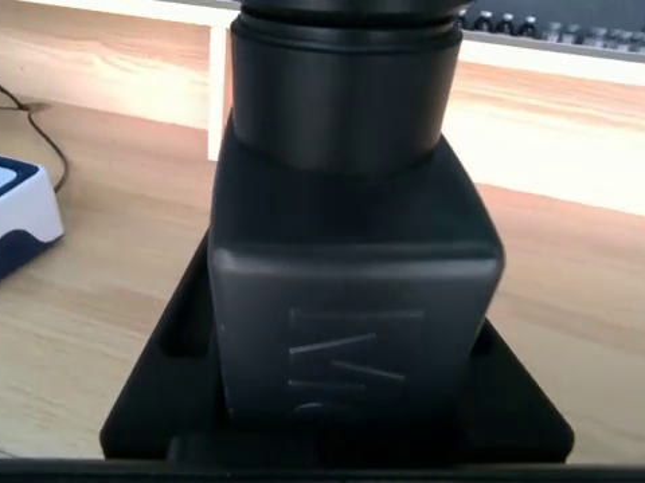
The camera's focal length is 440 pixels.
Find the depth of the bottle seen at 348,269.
0.056 m
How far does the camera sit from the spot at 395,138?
0.064 m
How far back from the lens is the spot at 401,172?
0.068 m
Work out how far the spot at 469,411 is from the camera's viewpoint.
0.074 m
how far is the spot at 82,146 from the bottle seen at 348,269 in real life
0.553 m
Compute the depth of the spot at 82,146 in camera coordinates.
0.508 m
